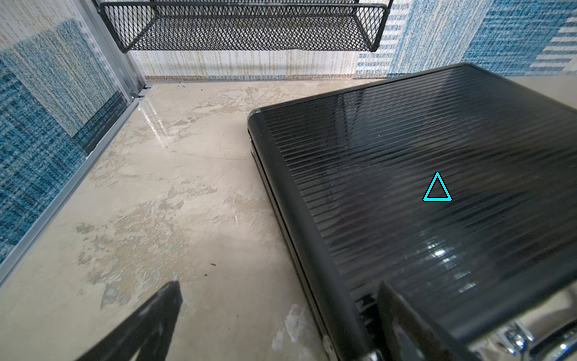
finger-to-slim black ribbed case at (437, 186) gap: 126 mm.
